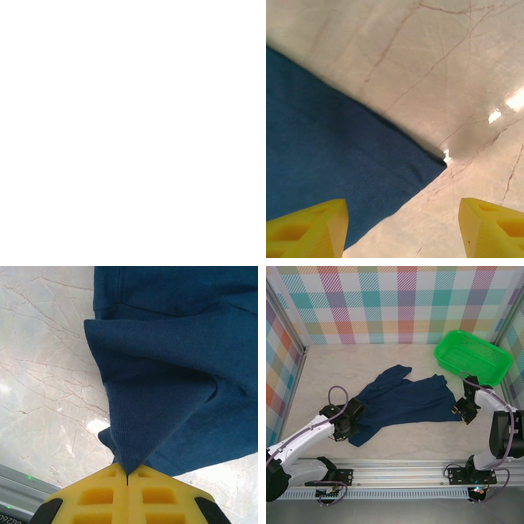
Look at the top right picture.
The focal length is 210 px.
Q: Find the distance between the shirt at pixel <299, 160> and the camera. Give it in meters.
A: roughly 0.121 m
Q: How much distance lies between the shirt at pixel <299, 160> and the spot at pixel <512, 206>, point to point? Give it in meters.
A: roughly 0.124 m
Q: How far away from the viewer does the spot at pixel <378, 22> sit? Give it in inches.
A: roughly 3.3 in
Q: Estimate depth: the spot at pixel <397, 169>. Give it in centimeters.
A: roughly 11.3 cm
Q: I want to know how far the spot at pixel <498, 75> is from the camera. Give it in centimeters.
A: roughly 8.8 cm
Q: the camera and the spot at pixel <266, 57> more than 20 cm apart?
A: no
